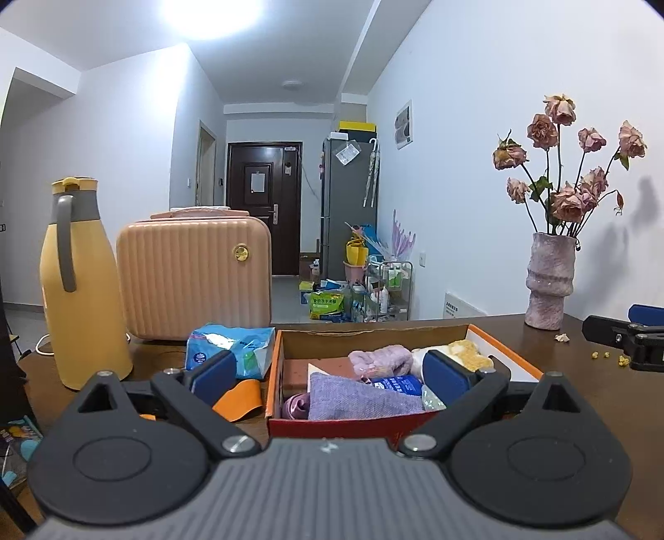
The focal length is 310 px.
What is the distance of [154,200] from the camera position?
7.845 ft

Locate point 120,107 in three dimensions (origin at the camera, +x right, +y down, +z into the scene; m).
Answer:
(-2.037, -1.640, 2.155)

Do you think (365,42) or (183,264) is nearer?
(183,264)

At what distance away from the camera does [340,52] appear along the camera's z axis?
102.73 inches

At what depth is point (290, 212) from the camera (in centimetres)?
470.7

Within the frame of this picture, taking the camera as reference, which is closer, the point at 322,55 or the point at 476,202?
the point at 476,202

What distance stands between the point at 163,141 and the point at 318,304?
6.955 ft

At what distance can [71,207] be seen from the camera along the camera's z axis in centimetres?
28.1

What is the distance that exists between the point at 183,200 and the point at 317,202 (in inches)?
92.24

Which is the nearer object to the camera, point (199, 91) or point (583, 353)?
point (583, 353)

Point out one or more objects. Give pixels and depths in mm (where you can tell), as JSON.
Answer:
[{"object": "yellow thermos jug", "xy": [77, 287], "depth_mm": 314}, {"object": "blue tissue pack", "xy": [230, 345]}, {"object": "lilac cloth", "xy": [353, 397], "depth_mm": 309}, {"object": "open cardboard box", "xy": [504, 349], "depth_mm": 395}, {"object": "pink ribbed case", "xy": [195, 274], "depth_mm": 515}]

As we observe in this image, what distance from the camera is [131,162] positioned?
228.4 centimetres

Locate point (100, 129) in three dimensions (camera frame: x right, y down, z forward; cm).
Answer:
(-225.8, -144.4, 215.8)

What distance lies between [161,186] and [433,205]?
2243mm

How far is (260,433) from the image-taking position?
12.71 inches

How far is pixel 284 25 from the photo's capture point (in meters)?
2.072

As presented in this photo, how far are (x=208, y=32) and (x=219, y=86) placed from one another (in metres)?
1.364

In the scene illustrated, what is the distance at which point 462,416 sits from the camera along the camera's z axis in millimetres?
68
